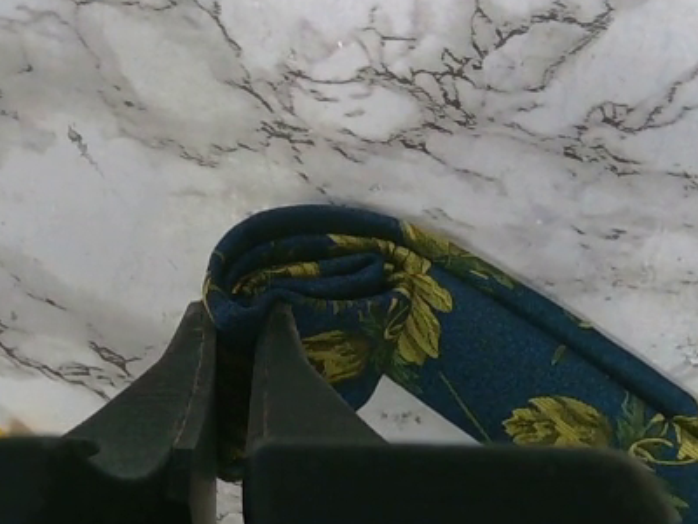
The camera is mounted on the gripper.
How far does the point at [597, 95] lie from the point of view of this shot (centimetres)? Return JSON. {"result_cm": 16.5}
How far off is the point at [2, 98] from whoever took this picture (centimetres)? Return JSON. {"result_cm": 19.1}
How far does the camera sit from the point at [653, 213] (centimetres)? Return JSON. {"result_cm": 17.1}
What's the range from the camera to the point at [643, 280] (centimetres)? Return JSON. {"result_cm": 17.6}
Please report the distance between the lens and the point at [561, 299]. (in centimetres) Return JSON. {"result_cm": 18.1}
What is the distance between the camera and the point at [547, 186] (centimetres)? Return JSON. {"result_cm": 17.3}
The point at [655, 191] — depth (centimetres)? Return JSON. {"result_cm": 17.0}
How far apart, point to point, are the point at [653, 213] and the point at [597, 95] (centimetres)? Return JSON. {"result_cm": 3.2}
